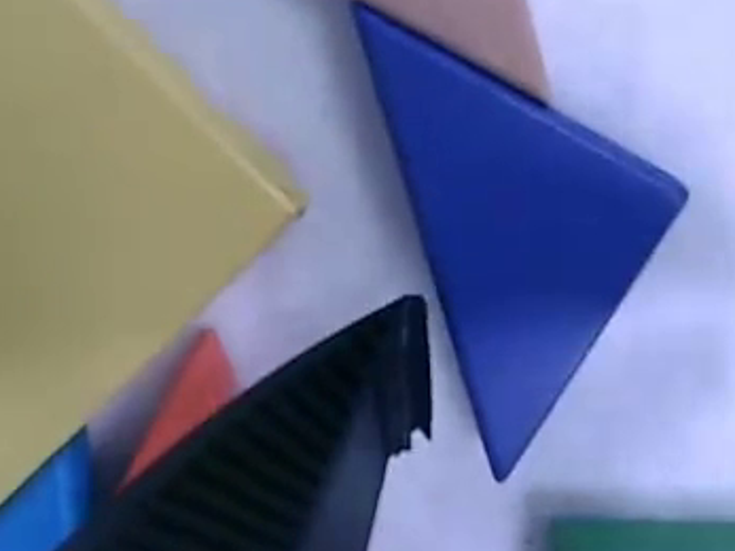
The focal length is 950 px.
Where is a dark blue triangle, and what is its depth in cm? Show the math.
Pixel: (541, 217)
Edge pixels: (424, 242), (660, 171)
Apparent size = √((660 - 424)² + (242 - 171)²) = 246 px
Actual size ≈ 3.0 cm
Depth = focal length · actual size / apparent size = 950 · 3.0 / 246 = 11.6 cm
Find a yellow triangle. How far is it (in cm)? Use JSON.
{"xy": [83, 200], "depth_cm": 11.4}
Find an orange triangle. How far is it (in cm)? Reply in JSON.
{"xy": [206, 380], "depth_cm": 12.3}
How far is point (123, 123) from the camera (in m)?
0.11
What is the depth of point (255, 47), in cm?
11.2
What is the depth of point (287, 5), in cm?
11.1
